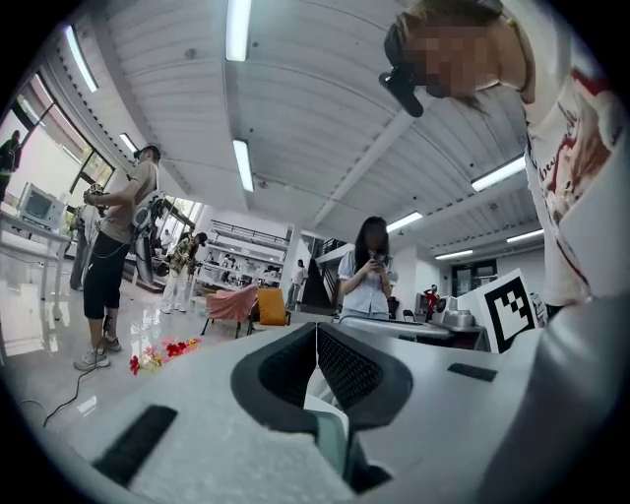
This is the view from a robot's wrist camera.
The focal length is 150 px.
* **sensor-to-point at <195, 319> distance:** 2.24 m
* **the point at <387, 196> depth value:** 2.65 m
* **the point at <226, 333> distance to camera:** 2.11 m
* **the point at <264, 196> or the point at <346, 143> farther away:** The point at <264, 196>
